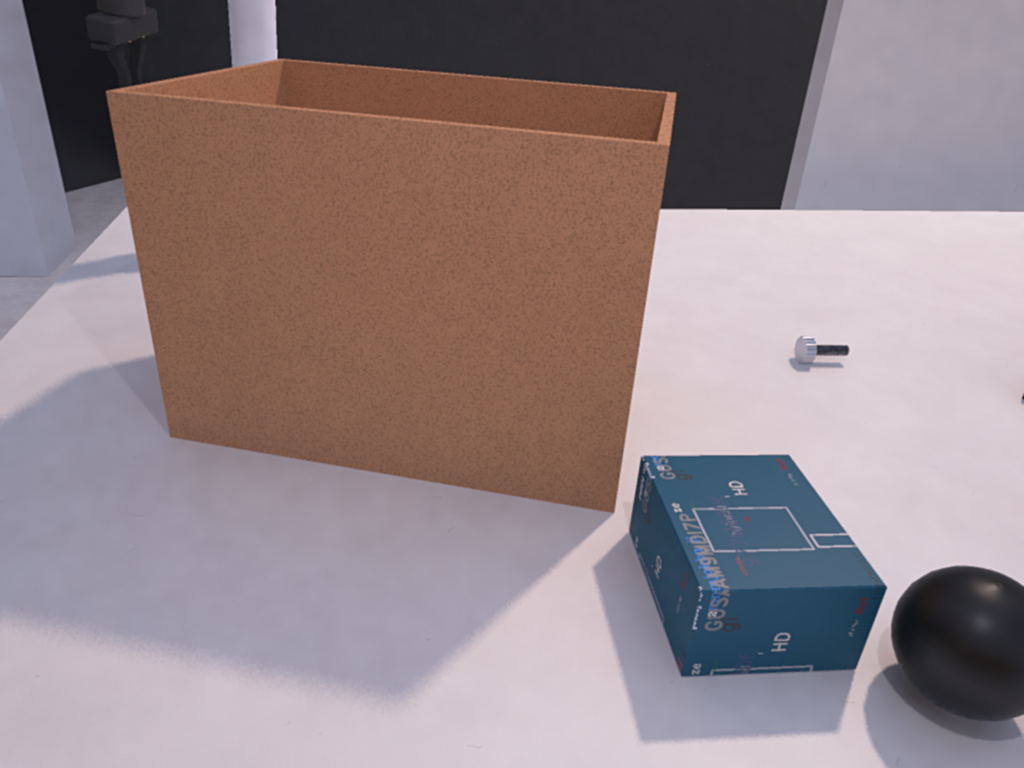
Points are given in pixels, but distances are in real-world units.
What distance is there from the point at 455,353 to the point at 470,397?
1.15 inches

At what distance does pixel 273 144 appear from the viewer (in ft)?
1.326

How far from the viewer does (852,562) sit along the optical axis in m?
0.357

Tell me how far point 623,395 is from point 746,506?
0.293 ft

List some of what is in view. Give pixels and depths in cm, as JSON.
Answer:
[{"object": "box", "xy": [750, 566], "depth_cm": 35.1}, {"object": "bolt", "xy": [810, 350], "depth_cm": 65.6}]

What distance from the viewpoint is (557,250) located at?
39.9 centimetres

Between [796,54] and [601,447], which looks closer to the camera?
[601,447]

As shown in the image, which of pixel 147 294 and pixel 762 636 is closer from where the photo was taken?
pixel 762 636

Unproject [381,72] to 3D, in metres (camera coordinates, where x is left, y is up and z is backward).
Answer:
(0.097, 0.231, -0.566)

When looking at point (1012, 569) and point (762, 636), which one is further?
point (1012, 569)

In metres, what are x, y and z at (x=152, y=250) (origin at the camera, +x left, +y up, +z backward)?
(0.212, 0.079, -0.450)

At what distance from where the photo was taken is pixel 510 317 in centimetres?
42.2

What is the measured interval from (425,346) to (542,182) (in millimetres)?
118

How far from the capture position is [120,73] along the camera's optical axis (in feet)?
3.573

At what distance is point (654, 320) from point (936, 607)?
437 millimetres

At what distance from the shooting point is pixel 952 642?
1.061 feet

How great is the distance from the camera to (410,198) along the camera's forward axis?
40.3 cm

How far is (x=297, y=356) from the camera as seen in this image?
463 mm
